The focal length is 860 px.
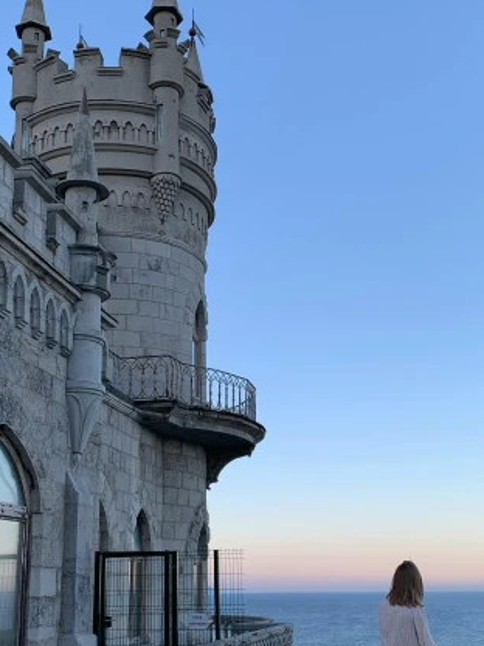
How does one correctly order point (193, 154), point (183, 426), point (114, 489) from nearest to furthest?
point (114, 489) → point (183, 426) → point (193, 154)

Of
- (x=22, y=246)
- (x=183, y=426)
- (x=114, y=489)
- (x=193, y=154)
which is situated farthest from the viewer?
(x=193, y=154)

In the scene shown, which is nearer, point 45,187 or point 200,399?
point 45,187

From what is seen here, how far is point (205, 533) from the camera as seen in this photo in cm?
1981

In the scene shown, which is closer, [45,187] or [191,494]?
[45,187]

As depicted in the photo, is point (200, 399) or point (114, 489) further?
point (200, 399)

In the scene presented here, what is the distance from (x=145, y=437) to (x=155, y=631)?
3794 mm

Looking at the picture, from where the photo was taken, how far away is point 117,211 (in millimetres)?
19101

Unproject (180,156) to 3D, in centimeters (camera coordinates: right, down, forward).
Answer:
(-142, -381, 2001)

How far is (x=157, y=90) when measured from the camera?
788 inches

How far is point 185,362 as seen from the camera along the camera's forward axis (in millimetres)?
18999

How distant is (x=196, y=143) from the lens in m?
20.7

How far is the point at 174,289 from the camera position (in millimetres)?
19260

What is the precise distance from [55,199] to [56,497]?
4.24 m

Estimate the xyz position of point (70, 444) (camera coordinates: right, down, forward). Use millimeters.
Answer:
(-2501, 1774, 12366)

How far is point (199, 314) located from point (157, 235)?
2.47 metres

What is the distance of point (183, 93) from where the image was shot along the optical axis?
20623 millimetres

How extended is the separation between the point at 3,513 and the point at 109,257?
186 inches

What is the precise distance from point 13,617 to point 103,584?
2172 mm

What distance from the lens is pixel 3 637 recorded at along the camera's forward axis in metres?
10.4

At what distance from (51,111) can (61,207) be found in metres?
8.77

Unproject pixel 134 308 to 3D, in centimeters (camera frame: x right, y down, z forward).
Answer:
(-234, -31, 1864)

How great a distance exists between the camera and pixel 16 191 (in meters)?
11.1
